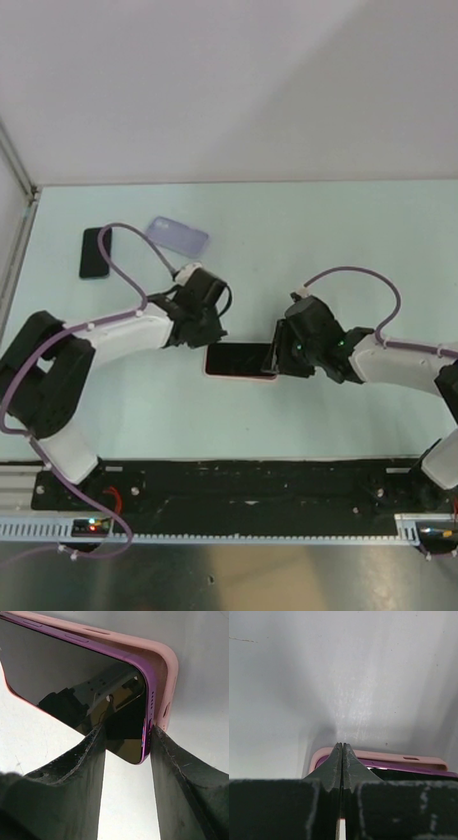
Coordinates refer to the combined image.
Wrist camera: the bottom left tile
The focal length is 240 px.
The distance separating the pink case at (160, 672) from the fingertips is 0.042 m.
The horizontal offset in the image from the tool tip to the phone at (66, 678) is 0.040 m to the left.
